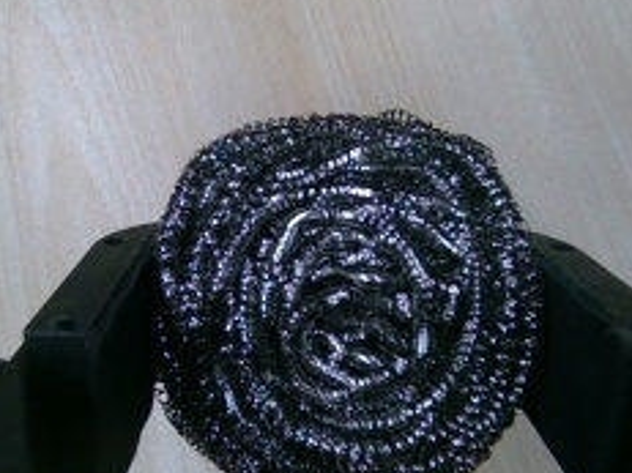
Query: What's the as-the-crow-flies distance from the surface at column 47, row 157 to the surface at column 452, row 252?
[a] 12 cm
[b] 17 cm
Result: a
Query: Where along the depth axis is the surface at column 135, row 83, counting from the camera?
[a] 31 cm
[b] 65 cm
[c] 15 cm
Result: c
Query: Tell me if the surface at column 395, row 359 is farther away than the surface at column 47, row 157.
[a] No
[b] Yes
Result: a
